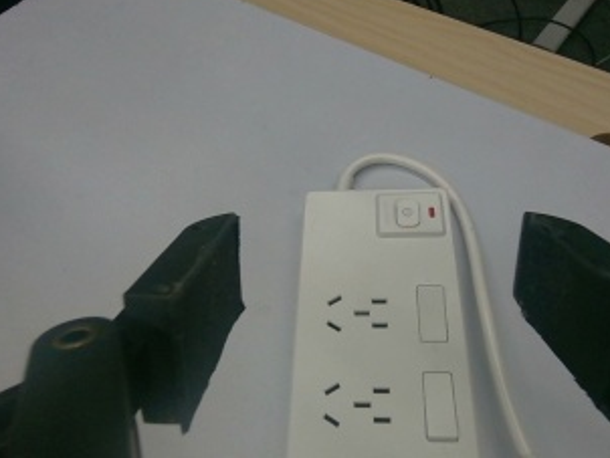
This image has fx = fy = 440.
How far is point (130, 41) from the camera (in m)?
0.392
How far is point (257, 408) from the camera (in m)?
0.227
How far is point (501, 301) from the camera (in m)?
0.245
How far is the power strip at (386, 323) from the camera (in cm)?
22.0
